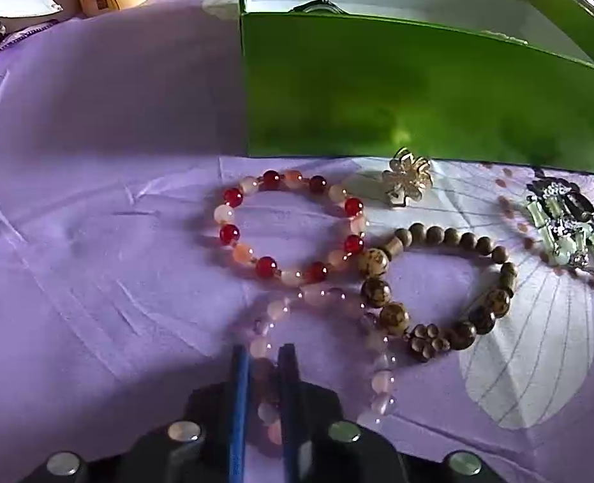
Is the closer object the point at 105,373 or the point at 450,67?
the point at 105,373

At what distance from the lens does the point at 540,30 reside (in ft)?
0.919

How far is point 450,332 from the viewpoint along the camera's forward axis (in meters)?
0.133

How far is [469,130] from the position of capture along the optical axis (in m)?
0.172

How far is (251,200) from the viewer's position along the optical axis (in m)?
0.166

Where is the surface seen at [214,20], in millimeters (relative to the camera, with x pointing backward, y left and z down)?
(-269, 61, -174)

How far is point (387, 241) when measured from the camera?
156 millimetres

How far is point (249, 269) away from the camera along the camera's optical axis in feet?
0.482

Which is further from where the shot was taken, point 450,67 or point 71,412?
point 450,67

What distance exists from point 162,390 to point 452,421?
101 millimetres

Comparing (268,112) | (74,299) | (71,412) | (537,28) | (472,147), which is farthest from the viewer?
(537,28)

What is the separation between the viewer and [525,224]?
17.1 cm

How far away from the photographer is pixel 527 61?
13.7 cm

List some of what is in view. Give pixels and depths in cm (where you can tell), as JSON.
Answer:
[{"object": "red-and-white bead bracelet", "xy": [230, 234]}, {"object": "gold flower brooch", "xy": [408, 174], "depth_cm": 16.3}, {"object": "pale pink bead bracelet", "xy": [382, 381]}, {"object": "brown wooden bead bracelet", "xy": [395, 318]}]

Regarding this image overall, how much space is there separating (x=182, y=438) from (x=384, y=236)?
0.118 m

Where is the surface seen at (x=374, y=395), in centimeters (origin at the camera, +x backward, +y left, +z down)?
(-12.3, -2.7, 5.1)

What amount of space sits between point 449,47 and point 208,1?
251 mm

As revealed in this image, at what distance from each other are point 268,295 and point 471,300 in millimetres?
81
